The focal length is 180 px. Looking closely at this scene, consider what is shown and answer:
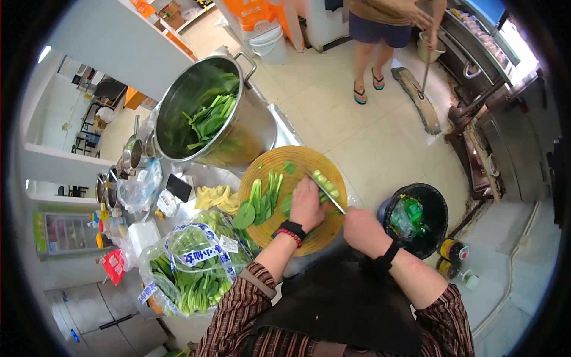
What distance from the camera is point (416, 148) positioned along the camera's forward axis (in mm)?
1232

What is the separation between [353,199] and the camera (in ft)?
4.35

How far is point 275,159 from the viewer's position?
57.2cm

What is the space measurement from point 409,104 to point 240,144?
4.823 ft

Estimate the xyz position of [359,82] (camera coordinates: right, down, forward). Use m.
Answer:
(0.587, -0.827, 1.257)

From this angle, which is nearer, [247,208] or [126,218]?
[247,208]

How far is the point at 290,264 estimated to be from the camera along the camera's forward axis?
2.003 ft

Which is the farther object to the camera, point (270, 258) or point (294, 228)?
point (294, 228)

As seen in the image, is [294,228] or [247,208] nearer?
[294,228]

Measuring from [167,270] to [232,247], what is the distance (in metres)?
0.30

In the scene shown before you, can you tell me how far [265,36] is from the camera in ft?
3.83

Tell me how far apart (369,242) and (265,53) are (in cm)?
168.3

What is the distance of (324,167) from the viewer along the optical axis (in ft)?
1.74

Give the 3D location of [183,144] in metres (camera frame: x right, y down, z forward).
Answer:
(-0.401, -0.147, 0.608)

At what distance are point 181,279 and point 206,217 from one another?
0.842 ft

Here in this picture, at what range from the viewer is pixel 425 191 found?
0.82 meters

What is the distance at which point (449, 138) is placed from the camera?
1108 mm

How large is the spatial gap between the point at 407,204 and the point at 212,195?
1166 millimetres

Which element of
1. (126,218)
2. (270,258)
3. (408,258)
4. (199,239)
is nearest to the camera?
(408,258)

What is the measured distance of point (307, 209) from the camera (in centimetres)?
44.8

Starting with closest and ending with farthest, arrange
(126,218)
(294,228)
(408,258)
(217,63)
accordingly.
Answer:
(408,258) < (294,228) < (217,63) < (126,218)

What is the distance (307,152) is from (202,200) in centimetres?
45.3

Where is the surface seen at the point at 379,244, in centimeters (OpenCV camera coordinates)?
(17.6, 11.9, 30.6)
